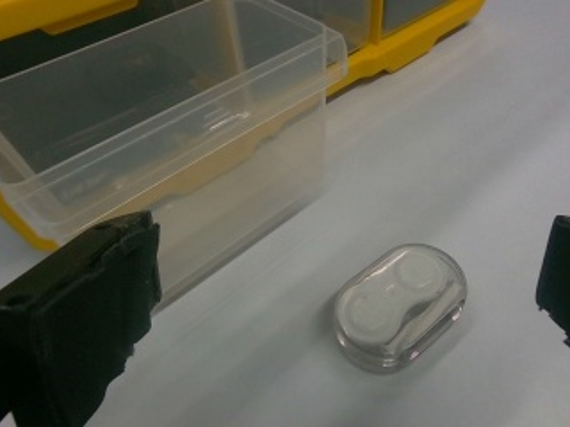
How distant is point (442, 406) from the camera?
0.15 metres

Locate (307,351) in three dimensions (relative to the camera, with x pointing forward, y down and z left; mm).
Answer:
(173, 62, -10)

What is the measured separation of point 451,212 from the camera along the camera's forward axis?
212mm

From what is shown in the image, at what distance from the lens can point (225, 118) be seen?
0.13m

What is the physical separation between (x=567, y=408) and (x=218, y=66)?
0.22 m

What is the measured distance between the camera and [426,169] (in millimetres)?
234

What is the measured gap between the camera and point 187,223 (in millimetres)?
157

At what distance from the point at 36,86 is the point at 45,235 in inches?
2.96

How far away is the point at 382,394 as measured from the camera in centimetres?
15.8

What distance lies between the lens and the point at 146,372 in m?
0.17

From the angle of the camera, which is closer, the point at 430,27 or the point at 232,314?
the point at 232,314

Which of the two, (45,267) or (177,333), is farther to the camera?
(177,333)

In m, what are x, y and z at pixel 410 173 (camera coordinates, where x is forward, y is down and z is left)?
(0.234, -0.025, -0.078)

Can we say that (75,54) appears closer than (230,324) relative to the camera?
Yes

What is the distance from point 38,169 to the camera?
6.82 inches

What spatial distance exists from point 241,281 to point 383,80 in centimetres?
19.8

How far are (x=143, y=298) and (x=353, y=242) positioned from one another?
0.14 meters
